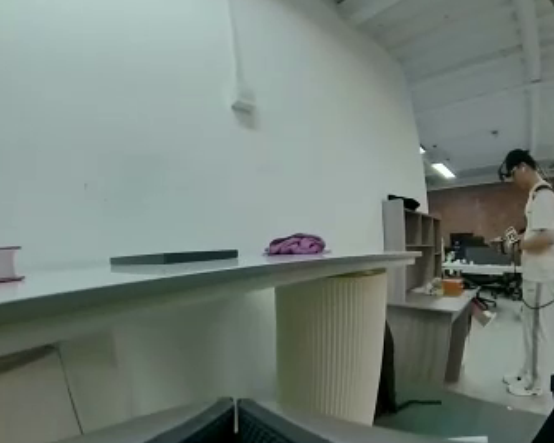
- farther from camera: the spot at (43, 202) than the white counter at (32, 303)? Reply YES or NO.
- YES.
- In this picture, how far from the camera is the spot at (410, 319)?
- 136.4 cm.
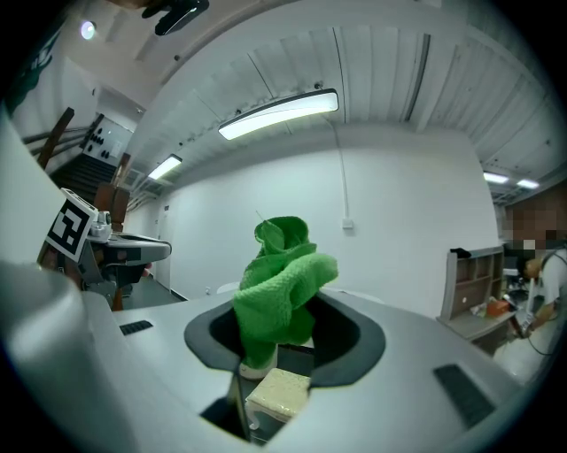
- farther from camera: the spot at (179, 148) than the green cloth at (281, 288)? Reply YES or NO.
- YES.
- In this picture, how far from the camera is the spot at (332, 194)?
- 121.0 cm.
